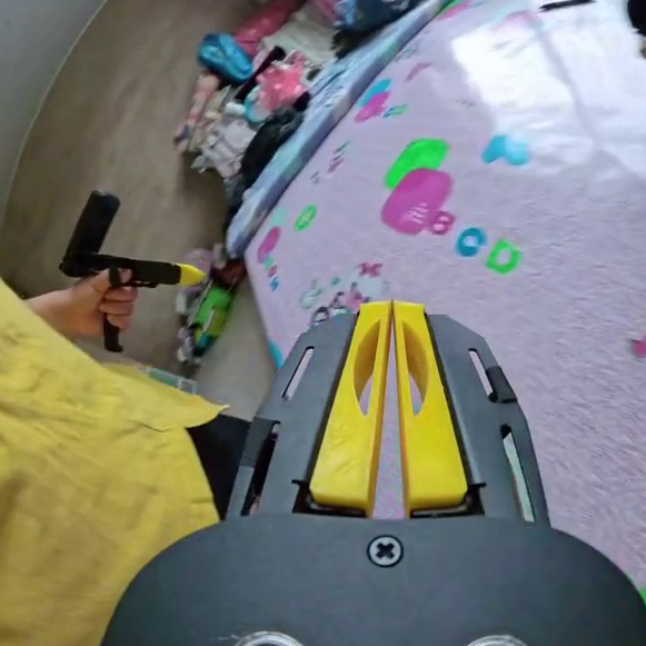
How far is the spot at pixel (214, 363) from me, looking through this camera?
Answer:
approximately 297.8 centimeters
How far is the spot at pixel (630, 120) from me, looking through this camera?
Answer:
approximately 22.6 centimeters
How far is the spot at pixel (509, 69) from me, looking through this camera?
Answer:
approximately 43.5 centimeters
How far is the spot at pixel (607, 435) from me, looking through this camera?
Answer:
approximately 19.2 centimeters
